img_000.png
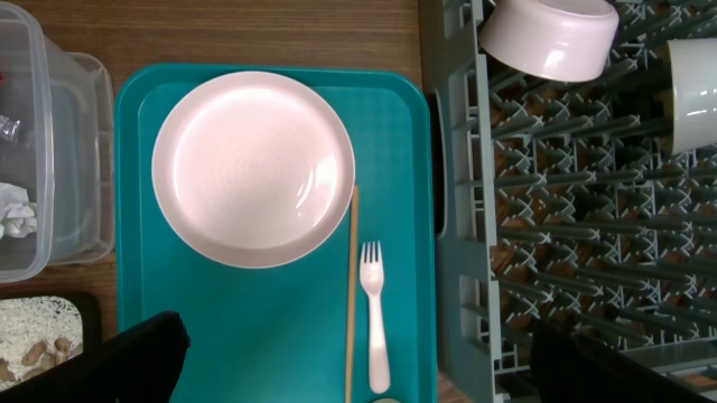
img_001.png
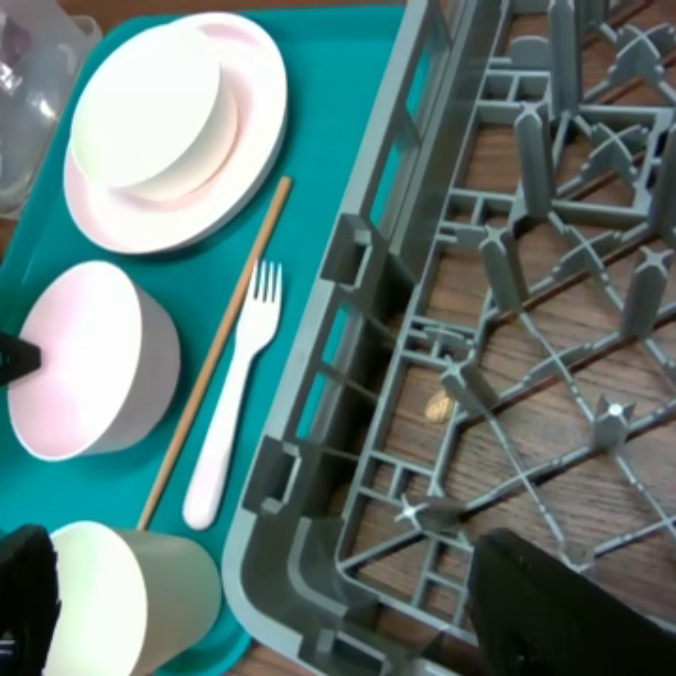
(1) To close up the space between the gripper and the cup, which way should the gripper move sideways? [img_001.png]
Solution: Left
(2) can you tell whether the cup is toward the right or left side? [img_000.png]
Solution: Right
